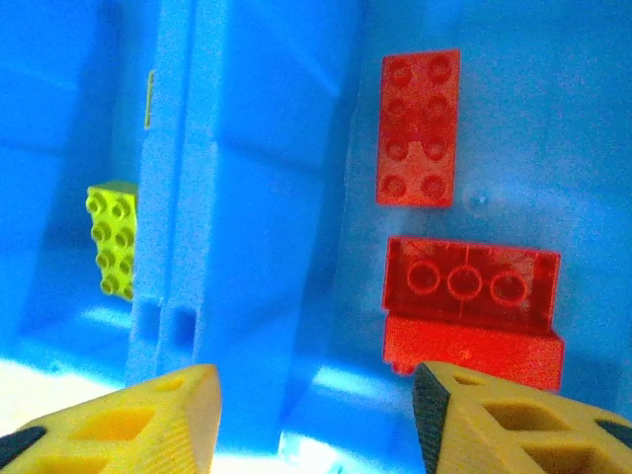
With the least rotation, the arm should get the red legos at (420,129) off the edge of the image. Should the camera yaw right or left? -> Left.
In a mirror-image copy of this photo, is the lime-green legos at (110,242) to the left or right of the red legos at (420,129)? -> Right.
